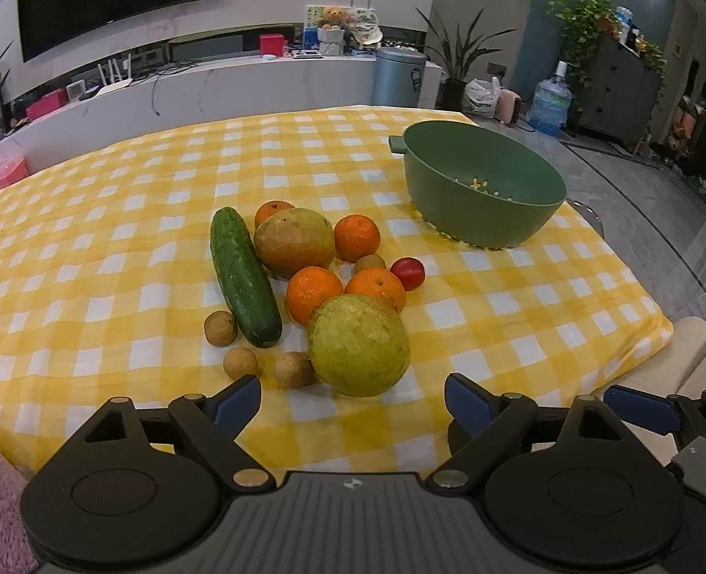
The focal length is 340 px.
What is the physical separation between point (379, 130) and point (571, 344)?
442mm

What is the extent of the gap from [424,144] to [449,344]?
0.256m

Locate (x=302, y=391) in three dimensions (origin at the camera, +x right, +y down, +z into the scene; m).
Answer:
(-0.036, 0.073, 0.230)

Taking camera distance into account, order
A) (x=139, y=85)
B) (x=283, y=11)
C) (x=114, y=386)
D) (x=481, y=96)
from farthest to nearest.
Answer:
1. (x=481, y=96)
2. (x=283, y=11)
3. (x=139, y=85)
4. (x=114, y=386)

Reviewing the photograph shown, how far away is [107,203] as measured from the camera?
35.7cm

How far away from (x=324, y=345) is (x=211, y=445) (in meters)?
0.137

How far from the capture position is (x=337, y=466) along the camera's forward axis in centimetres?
19.7

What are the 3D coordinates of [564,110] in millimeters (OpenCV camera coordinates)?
(1481, -1255, 1812)

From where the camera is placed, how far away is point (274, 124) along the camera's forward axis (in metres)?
0.527

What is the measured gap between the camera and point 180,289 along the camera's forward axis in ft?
0.909

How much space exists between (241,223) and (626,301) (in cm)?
45.1

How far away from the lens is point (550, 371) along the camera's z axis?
25.4 centimetres

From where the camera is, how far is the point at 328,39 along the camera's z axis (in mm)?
1452

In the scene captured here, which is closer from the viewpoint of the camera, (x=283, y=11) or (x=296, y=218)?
(x=296, y=218)

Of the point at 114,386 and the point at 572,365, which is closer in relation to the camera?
the point at 114,386

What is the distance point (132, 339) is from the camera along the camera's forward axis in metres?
0.238

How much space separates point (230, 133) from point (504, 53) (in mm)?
2277

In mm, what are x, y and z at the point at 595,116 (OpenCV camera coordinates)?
(1984, -1418, 2000)

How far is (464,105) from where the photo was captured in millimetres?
1872

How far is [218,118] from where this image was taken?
1.484 m

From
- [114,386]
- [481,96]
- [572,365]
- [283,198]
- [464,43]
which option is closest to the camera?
[114,386]

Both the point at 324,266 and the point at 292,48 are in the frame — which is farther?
the point at 292,48

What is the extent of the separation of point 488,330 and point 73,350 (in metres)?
0.370
